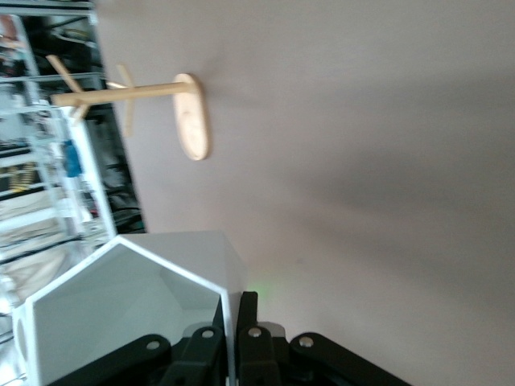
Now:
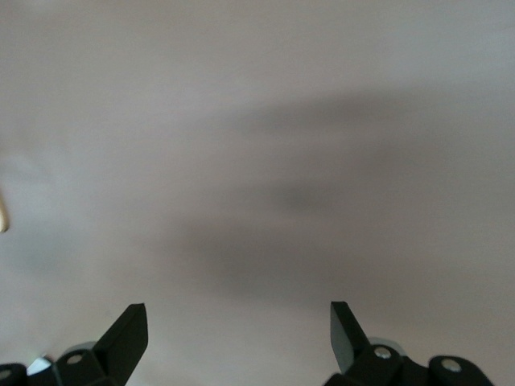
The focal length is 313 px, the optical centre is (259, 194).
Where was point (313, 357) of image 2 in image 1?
out of view
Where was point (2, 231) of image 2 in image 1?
[204, 157]
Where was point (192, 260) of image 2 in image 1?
[479, 226]
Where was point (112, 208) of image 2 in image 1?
[353, 145]
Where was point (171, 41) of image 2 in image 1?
out of view
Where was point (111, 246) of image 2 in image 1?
[335, 191]
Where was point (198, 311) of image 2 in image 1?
[456, 293]
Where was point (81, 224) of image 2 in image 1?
[300, 162]
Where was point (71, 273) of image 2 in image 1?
[270, 213]
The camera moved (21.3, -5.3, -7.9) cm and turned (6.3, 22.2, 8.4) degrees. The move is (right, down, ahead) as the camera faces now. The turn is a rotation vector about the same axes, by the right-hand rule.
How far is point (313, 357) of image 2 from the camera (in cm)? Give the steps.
Same point in image 1: out of view, so can't triangulate
Estimated depth ≈ 43.7 cm
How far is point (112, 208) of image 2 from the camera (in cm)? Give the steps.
Same point in image 1: (353, 145)
Lens distortion: small
With the camera's turn undone = (353, 145) rotated by (-6.3, -22.2, -8.4) degrees = (224, 177)
Parallax in x = 224 − 112 = 112 px
Pixels from centre = 224 − 259 = -35 px
Depth = (focal length × move right − pixels from centre × move ahead) ÷ parallax = (313 × 21.3 − (-35) × (-7.9)) ÷ 112 = (6666.9 − 276.5) ÷ 112 = 6390.4 ÷ 112 = 57.1 cm
